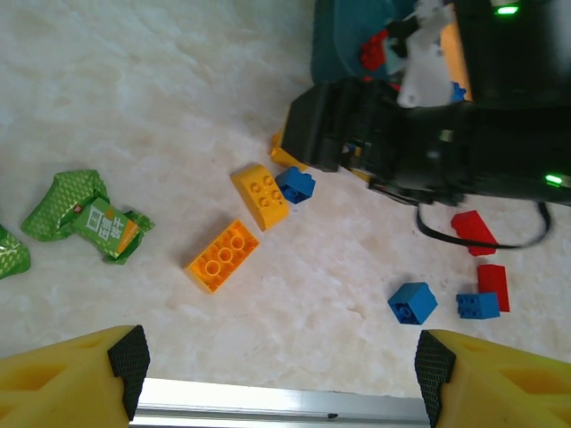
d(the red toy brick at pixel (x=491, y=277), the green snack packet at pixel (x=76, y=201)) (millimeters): 505
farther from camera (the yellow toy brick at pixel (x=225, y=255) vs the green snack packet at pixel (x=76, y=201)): yellow toy brick
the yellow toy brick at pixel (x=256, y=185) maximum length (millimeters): 60
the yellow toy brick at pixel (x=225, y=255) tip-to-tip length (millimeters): 64
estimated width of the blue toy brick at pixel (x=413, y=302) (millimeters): 48
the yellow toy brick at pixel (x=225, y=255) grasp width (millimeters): 31
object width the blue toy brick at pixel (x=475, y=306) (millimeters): 31
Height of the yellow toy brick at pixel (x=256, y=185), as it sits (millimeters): 22
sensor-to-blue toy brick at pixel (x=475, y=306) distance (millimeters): 442
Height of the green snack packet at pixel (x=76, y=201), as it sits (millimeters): 21
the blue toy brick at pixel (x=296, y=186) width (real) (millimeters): 32
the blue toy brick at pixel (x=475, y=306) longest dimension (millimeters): 51
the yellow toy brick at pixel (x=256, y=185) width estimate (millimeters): 35
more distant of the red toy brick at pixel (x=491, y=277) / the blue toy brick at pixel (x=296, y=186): red toy brick
